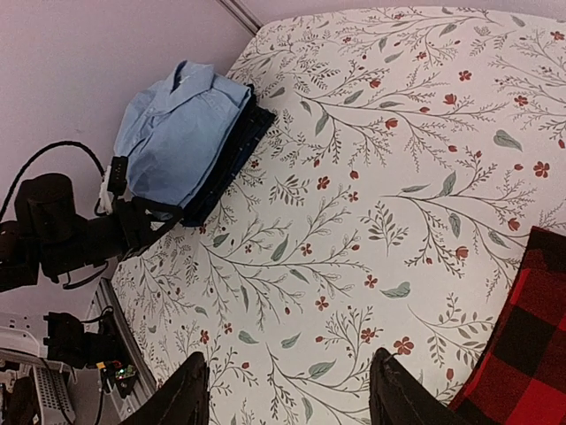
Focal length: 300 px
**What forward distance along the tool axis separates the fingertips from the flannel seen at (516, 385) (cm)?**
1.0

**which direction should the robot hand go, and how much, to face the flannel seen at (516, 385) straight on
[cm]**
15.1 to the right / 7.4 down

